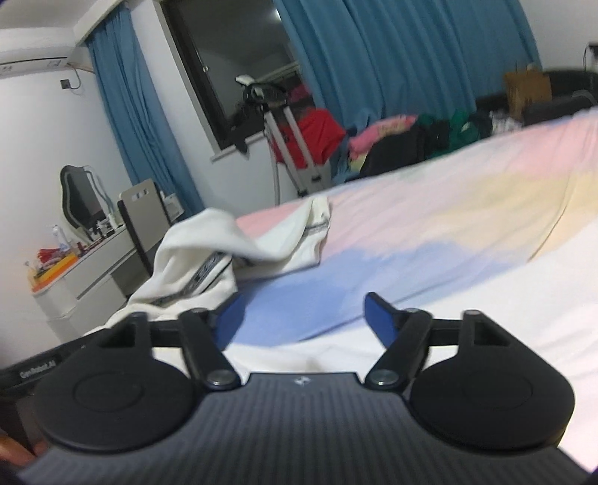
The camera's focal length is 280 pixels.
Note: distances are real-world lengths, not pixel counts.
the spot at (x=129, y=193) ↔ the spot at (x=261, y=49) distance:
129.9 cm.
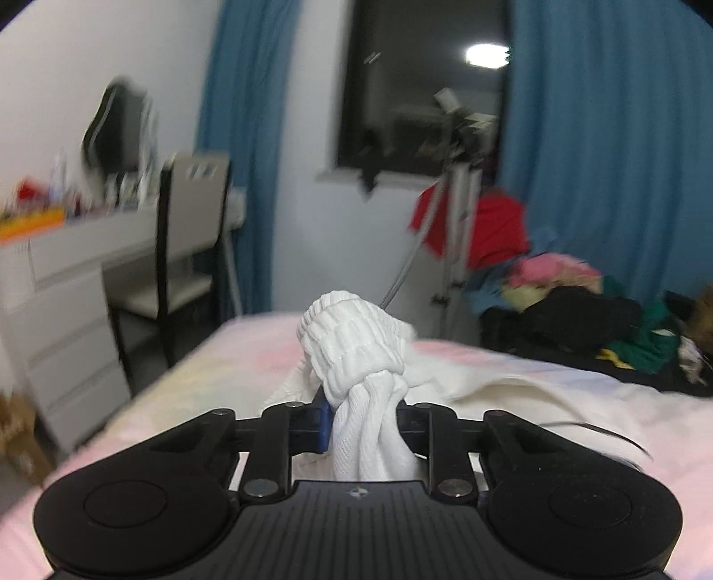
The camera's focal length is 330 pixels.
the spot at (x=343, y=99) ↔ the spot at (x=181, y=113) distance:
86.3 cm.
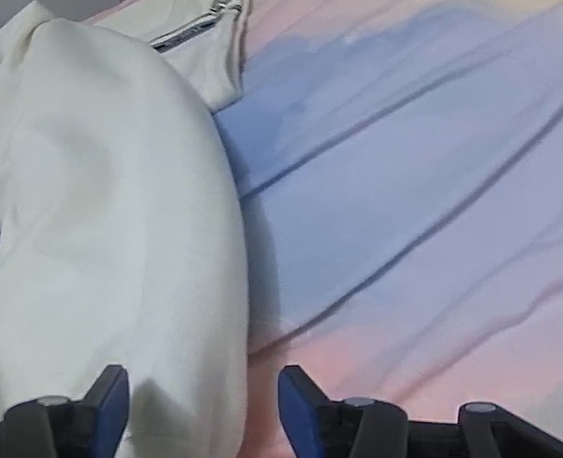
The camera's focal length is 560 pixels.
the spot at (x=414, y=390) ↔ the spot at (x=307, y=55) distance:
26.1 cm.
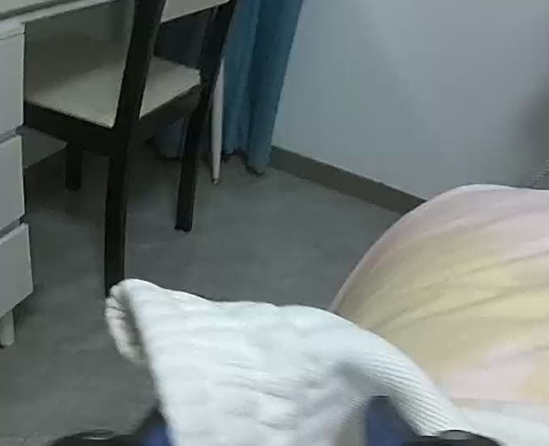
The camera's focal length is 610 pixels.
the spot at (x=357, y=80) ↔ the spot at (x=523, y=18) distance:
51.1 cm.
